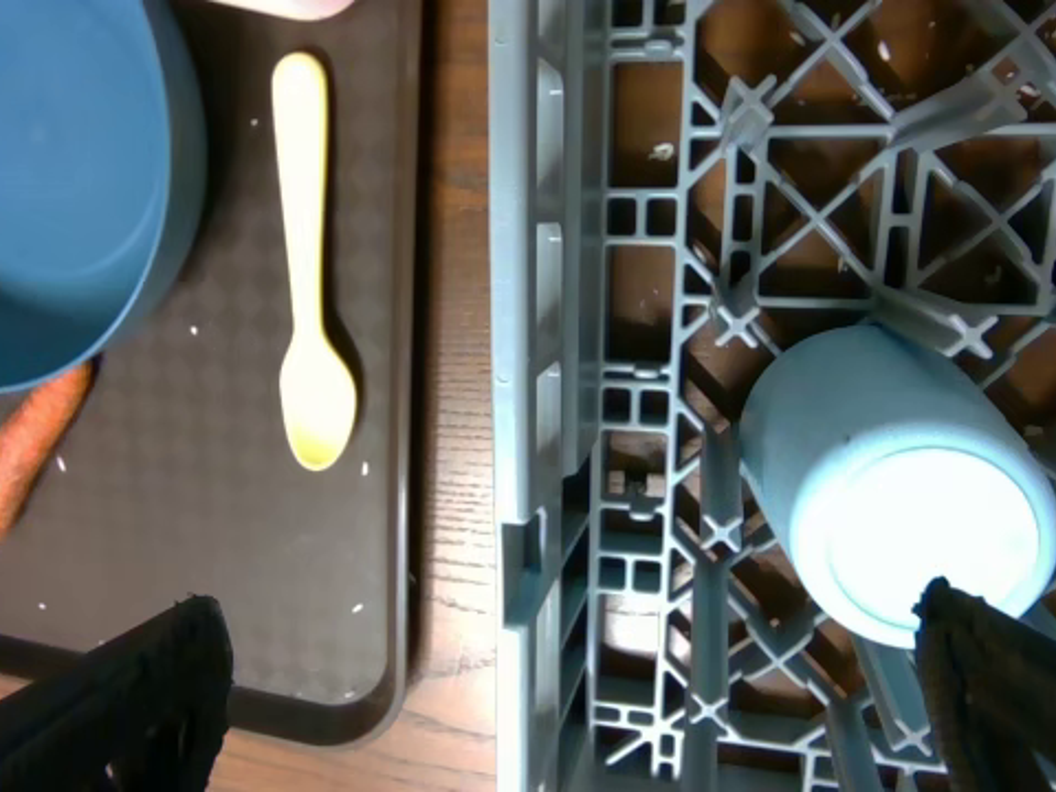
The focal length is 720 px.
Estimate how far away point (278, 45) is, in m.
0.268
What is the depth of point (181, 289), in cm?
30.1
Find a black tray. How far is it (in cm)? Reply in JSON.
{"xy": [177, 507], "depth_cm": 32.7}
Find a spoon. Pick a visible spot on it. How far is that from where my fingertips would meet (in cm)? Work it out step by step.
Where the fingertips would meet: pixel (556, 654), depth ~ 9.5 cm
Spoon: pixel (317, 386), depth ~ 29.1 cm
Ahead = object depth - fingertip depth = 29.1 - 9.5 = 19.6 cm
Right of the fingertips ~ -9.8 cm
Down from the fingertips ~ -3.7 cm
Straight-line distance = sqrt(ahead**2 + right**2 + down**2) = sqrt(19.6**2 + (-9.8)**2 + (-3.7)**2) = 22.2 cm
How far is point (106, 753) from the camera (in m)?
0.072
